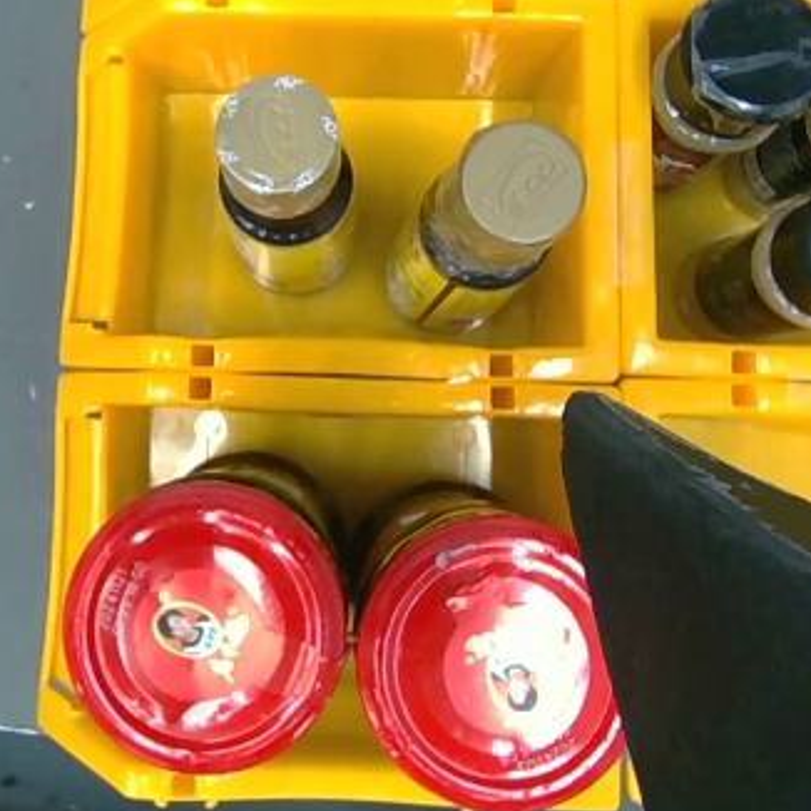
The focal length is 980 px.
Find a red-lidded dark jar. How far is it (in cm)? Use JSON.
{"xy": [202, 610], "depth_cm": 22.1}
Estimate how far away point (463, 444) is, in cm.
35.7
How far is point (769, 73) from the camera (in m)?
0.261
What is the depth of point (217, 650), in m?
0.220
